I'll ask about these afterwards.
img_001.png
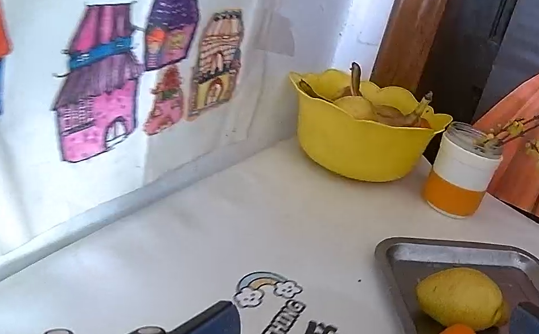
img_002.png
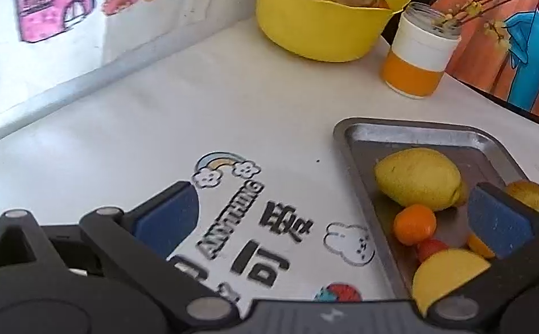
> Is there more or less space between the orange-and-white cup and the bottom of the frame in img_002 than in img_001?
more
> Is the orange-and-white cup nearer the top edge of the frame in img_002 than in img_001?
yes
